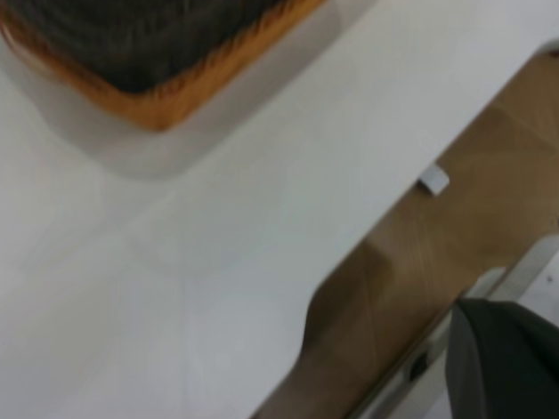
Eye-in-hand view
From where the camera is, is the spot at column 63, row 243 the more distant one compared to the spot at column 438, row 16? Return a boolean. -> False
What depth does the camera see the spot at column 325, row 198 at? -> About 42.7 cm
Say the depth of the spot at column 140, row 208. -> About 40.7 cm
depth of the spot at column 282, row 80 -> About 46.4 cm
